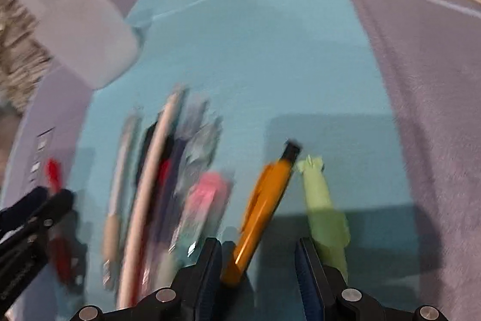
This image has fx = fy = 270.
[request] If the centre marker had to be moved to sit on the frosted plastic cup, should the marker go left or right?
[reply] left
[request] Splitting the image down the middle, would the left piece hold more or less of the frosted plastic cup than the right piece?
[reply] more
